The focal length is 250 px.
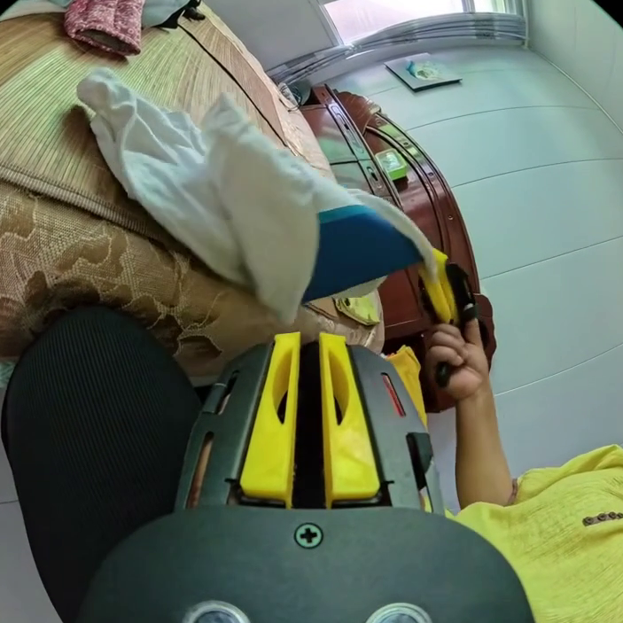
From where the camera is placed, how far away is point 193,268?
0.782 feet

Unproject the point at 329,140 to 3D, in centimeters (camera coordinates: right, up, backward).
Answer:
(11.5, 112.3, -143.4)

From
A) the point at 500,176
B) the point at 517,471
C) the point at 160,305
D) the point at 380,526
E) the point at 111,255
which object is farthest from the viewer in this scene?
the point at 500,176

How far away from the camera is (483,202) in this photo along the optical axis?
4.100ft

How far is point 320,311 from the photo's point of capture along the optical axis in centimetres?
54.4

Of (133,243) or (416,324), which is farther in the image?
(416,324)

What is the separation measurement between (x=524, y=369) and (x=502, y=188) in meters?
1.11

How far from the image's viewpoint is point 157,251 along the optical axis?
0.657 feet

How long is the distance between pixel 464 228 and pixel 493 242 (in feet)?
0.64

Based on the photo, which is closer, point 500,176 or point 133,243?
point 133,243

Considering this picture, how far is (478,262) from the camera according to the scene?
1.22 meters

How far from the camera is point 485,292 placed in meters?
1.17

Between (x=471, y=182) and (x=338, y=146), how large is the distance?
0.87m

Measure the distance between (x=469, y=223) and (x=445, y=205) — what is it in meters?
0.18

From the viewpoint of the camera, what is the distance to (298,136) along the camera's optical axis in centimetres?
122.4

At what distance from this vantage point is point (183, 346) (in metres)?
0.27

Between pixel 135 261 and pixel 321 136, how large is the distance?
1.72 metres

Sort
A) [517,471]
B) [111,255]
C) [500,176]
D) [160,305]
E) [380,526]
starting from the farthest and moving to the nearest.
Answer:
[500,176], [517,471], [160,305], [111,255], [380,526]

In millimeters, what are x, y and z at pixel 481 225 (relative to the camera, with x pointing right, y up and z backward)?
(997, 532, -1237)

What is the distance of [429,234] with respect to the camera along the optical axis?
128.8 centimetres

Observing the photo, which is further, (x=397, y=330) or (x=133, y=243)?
(x=397, y=330)

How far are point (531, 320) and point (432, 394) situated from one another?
0.74 meters

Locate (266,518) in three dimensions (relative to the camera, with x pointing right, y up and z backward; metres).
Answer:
(-0.011, -0.048, -0.045)
